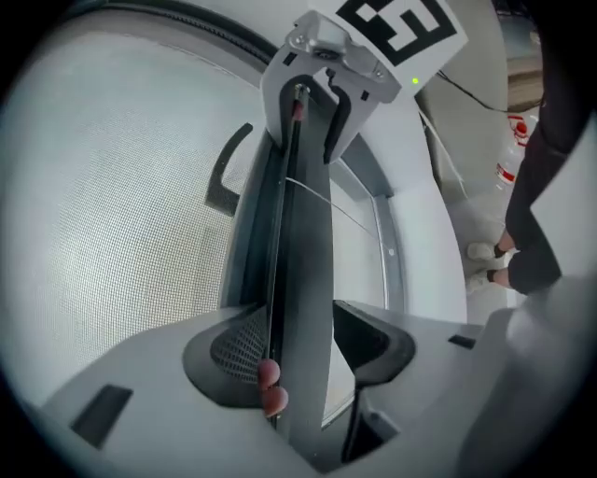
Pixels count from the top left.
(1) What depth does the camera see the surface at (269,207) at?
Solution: 10.9 cm
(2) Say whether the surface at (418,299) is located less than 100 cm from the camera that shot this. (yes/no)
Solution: Yes
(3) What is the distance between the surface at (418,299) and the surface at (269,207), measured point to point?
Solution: 74.2 cm
